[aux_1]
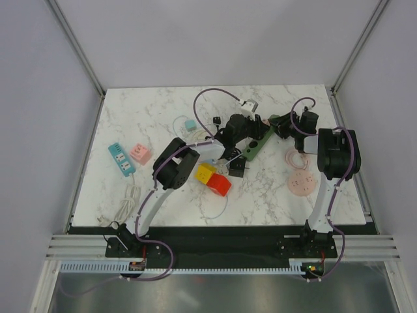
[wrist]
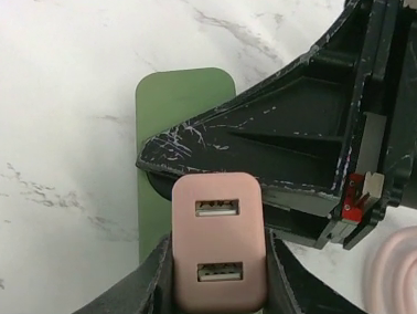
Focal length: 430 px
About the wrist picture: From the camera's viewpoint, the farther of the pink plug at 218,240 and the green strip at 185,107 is the green strip.
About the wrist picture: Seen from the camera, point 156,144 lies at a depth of 18 cm.
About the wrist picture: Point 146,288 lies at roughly 10 cm from the camera.
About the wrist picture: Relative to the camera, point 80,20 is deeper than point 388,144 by 12 cm.
